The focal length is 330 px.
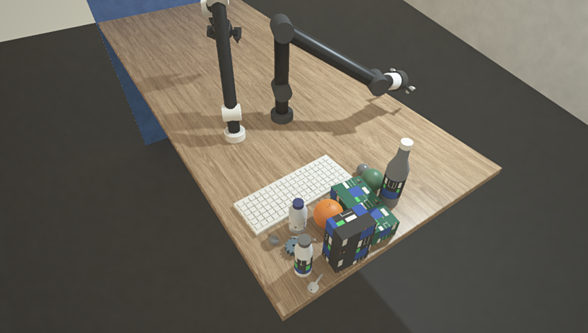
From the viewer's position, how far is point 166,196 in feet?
7.20

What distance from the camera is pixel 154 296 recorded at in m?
1.72

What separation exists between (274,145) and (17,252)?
1.78 meters

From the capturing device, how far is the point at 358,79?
1.10m

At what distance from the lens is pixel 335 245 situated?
0.77 meters

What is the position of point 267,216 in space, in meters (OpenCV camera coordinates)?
(-0.075, 0.141, 0.925)

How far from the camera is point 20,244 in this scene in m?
1.93

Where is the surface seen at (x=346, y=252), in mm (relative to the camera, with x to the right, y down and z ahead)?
(122, 199, 768)

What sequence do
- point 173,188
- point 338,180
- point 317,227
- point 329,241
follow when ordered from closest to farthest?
point 329,241
point 317,227
point 338,180
point 173,188

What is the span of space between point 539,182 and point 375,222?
7.200 feet

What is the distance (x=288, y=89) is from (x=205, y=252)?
118.0cm

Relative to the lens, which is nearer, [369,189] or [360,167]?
[369,189]

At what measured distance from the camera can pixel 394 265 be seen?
186.0 centimetres

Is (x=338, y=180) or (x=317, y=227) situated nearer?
(x=317, y=227)

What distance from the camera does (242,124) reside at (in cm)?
124.6

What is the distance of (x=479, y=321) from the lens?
1.65 m

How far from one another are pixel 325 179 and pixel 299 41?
17.22 inches

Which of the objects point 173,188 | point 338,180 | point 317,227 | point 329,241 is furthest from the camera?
point 173,188

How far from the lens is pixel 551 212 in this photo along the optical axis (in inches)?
83.94

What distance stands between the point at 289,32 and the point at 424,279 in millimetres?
1485

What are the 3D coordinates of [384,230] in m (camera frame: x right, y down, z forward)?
(0.234, 0.166, 0.854)

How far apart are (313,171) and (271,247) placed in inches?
11.41
